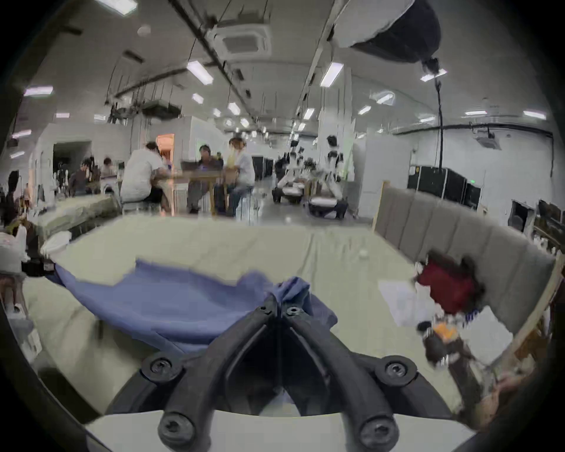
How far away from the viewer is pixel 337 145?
2.68m

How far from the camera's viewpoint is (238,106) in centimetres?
598.8

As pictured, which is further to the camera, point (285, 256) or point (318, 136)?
point (318, 136)

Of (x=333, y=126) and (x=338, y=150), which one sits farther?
(x=333, y=126)

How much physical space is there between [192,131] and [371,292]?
7.67 meters

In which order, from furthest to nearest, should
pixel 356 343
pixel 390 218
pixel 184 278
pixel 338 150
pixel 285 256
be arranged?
1. pixel 338 150
2. pixel 390 218
3. pixel 285 256
4. pixel 184 278
5. pixel 356 343

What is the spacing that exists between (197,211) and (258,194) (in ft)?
6.75

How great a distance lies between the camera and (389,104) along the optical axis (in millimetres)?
4925

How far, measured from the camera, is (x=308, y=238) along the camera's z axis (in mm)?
872

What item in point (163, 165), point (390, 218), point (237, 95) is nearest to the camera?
point (390, 218)

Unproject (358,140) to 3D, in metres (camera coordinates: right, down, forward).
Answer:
(1.560, -1.772, 2.933)

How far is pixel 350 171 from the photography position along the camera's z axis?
10.550ft

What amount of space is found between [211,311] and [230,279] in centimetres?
15.7

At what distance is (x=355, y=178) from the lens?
306.6 cm

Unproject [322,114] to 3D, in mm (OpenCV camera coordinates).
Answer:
(1397, -3921, 4922)

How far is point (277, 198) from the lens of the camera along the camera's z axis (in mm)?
3705

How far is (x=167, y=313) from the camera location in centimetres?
31.9

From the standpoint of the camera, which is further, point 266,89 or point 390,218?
point 266,89

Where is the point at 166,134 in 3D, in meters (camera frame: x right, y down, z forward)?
(-4.983, -3.951, 5.326)

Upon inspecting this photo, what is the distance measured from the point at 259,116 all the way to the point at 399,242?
8.27 m

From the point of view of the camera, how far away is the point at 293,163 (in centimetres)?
346.3

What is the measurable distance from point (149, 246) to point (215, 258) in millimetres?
355

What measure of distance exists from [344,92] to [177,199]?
20.255 feet
